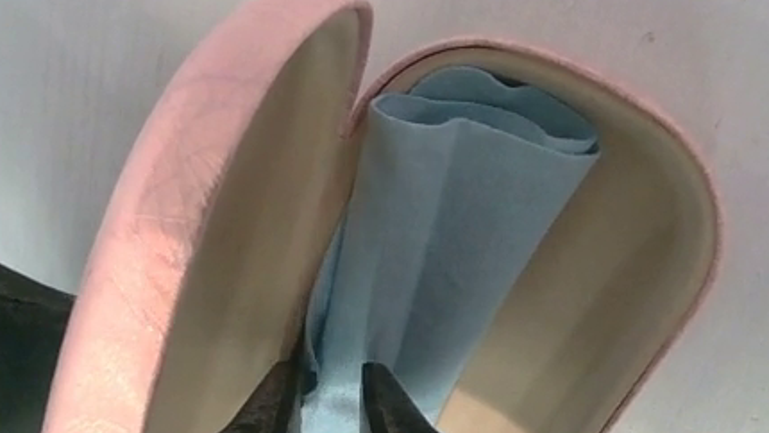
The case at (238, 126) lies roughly 0.067 meters from the fingertips.
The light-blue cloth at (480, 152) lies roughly 0.054 meters from the fingertips.
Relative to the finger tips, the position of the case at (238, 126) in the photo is higher.
